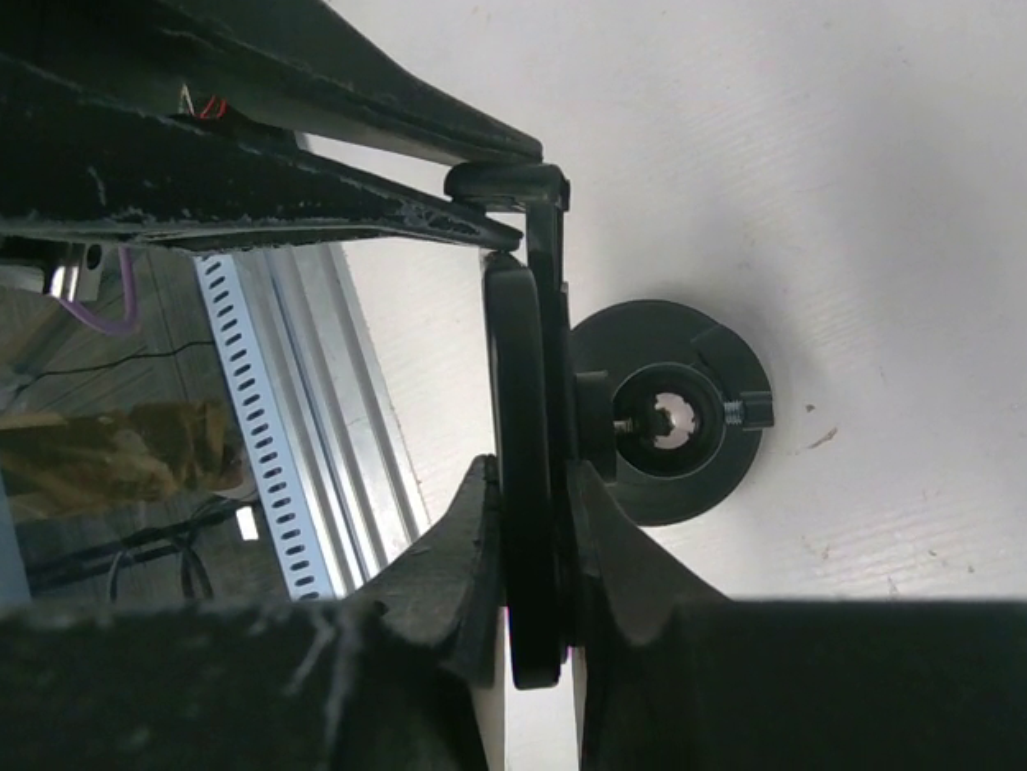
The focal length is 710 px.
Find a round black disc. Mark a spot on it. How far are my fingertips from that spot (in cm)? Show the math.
Where the fingertips would meet: at (547, 468), depth ≈ 14.9 cm
Round black disc: at (681, 364), depth ≈ 33.8 cm
Ahead = object depth − fingertip depth = 33.8 − 14.9 = 18.9 cm
Right of the fingertips ≈ 6.2 cm
Down from the fingertips ≈ -2.7 cm
Straight-line distance = √(ahead² + right² + down²) = √(18.9² + 6.2² + (-2.7)²) = 20.1 cm
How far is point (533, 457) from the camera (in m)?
0.109
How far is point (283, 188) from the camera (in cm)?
11.6
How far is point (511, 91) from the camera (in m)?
0.405
